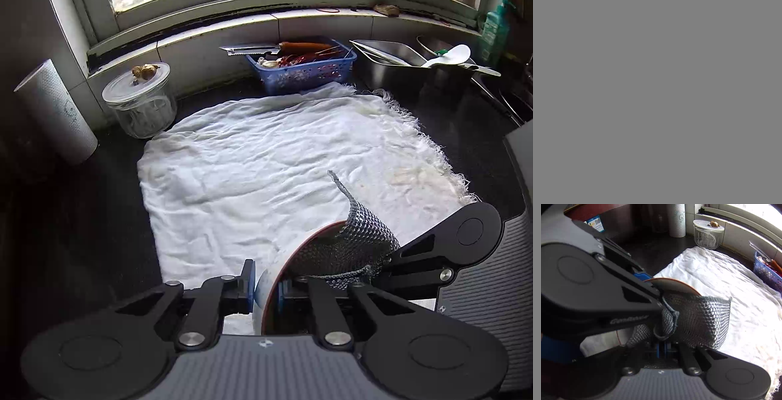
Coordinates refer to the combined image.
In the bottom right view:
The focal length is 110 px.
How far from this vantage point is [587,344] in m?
0.177

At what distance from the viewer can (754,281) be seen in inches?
8.32

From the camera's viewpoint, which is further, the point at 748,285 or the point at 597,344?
the point at 748,285

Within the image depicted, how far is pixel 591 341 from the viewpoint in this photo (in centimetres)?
18.0

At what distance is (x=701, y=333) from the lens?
3.71 inches

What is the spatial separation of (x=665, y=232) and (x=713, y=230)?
0.233 meters

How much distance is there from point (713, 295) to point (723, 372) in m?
0.180

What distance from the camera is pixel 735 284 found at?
0.693 ft

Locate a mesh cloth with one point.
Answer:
(697, 318)

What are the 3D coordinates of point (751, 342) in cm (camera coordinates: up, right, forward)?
(-5.5, 15.4, 14.2)

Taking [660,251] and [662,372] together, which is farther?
[660,251]

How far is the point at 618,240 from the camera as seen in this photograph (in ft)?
1.096

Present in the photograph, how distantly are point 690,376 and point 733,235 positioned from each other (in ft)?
1.369

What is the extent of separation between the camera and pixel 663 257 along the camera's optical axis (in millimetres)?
290

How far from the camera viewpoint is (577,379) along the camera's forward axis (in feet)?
0.120

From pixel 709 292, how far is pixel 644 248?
10.20 inches

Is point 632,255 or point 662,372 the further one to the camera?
point 632,255

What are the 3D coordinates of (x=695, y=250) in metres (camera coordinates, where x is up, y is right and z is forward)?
(0.176, 0.099, 0.286)
